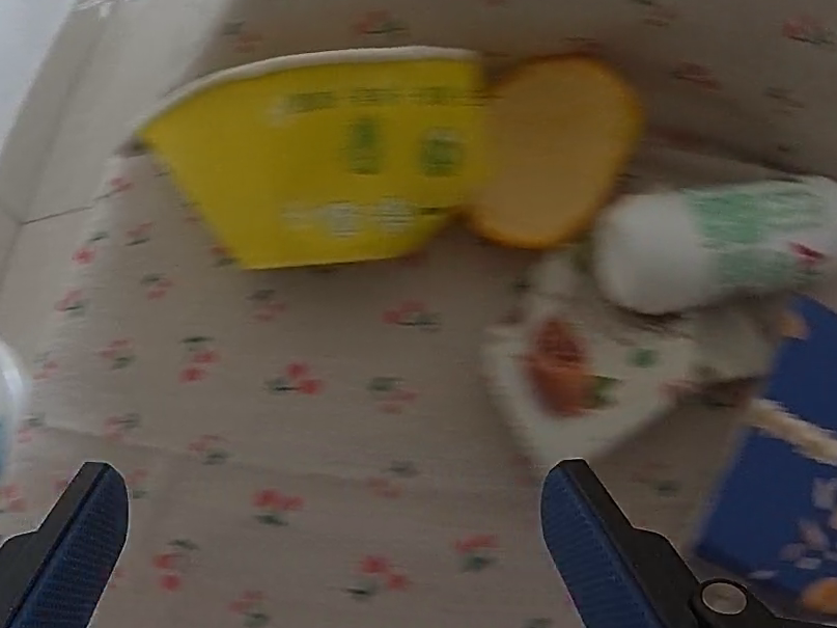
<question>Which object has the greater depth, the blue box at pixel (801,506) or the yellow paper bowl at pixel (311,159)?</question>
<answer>yellow paper bowl</answer>
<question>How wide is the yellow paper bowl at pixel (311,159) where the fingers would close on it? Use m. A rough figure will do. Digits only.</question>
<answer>0.07</answer>
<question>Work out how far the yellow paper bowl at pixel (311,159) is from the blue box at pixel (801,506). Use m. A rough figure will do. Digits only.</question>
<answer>0.19</answer>
